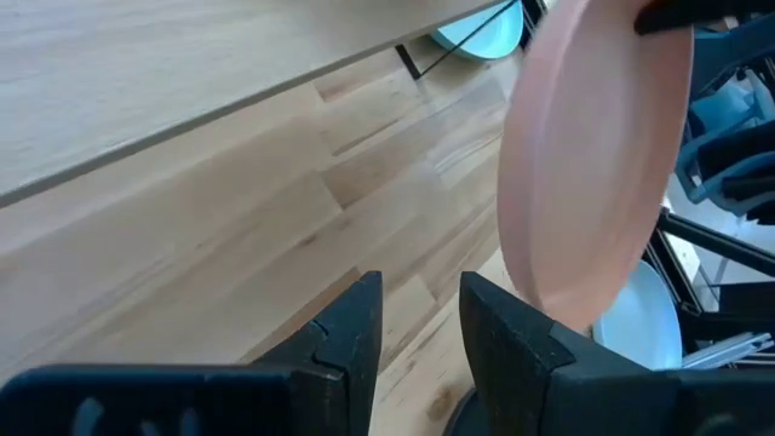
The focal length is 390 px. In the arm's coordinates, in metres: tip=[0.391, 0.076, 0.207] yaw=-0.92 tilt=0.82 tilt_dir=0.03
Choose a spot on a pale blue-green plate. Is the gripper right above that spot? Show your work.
Pale blue-green plate: pixel (493, 42)
Spot straight below the gripper: (247, 319)
Offset right in the picture ≈ 0.240 m
Offset up in the picture ≈ 0.321 m
Picture right, in the arm's axes = (cos(yaw), sin(yaw)) = (cos(-0.92), sin(-0.92)) = (0.606, -0.796)
Picture up, in the arm's axes = (-sin(yaw), cos(yaw)) = (0.796, 0.606)
Move = offset right · picture right + offset up · picture up = 0.240 · (0.606, -0.796) + 0.321 · (0.796, 0.606) = (0.401, 0.003) m
New position = tip + move = (0.391, 0.076) + (0.401, 0.003) = (0.792, 0.079) m
Length of the move = √(0.401² + 0.003²) = 0.401 m
Lined up (within 0.02 m)? 0.401 ≥ 0.02, so no
